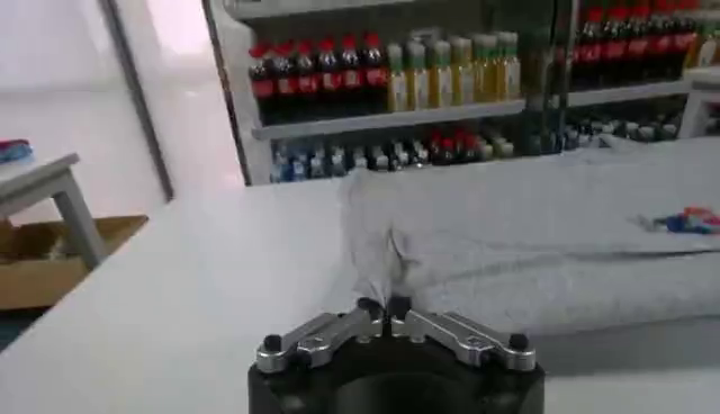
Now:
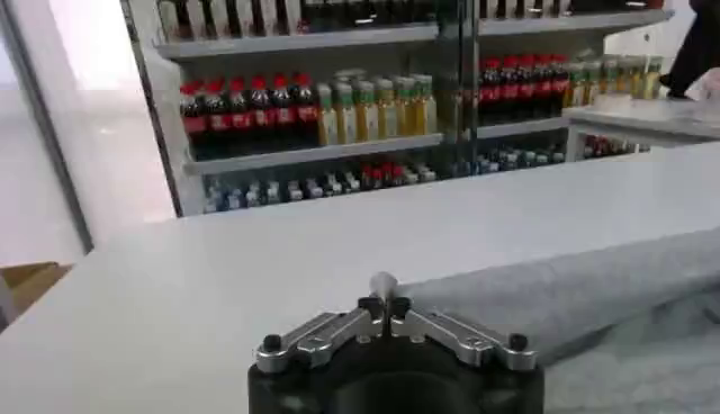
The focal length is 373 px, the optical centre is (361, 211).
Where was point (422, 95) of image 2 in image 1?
[504, 55]
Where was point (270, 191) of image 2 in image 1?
[335, 159]
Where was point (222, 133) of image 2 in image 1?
[289, 97]
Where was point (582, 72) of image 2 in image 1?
[715, 23]
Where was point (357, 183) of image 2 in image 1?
[425, 153]
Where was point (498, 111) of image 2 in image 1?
[597, 74]
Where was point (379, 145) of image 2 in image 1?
[453, 112]
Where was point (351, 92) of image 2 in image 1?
[424, 53]
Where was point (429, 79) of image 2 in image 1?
[514, 37]
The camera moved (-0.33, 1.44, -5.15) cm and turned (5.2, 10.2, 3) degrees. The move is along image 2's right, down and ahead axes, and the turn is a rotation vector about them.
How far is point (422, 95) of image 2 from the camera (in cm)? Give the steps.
In image 1: (504, 55)
Lens distortion: small
Without the rotation = (504, 55) rotated by (-5.2, -10.2, -3) degrees = (422, 95)
Shift in x = 422 - 422 = 0 px, too small to triangulate
Depth: about 131.8 cm
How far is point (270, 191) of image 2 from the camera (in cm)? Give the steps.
In image 1: (335, 159)
Lens distortion: small
Without the rotation = (335, 159) rotated by (-5.2, -10.2, -3) degrees = (265, 195)
Shift in x = 265 - 270 = -5 px, too small to triangulate
Depth: about 130.0 cm
